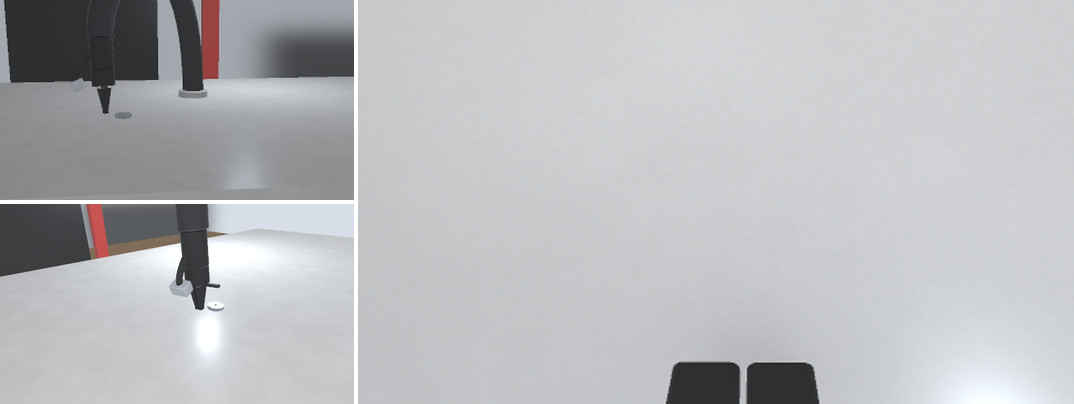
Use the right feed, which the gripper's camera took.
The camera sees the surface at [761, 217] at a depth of 7 cm.
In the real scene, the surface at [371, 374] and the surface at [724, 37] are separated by 8 cm, point to point.
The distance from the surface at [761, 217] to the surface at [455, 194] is 4 cm.
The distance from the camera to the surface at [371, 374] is 9 cm.
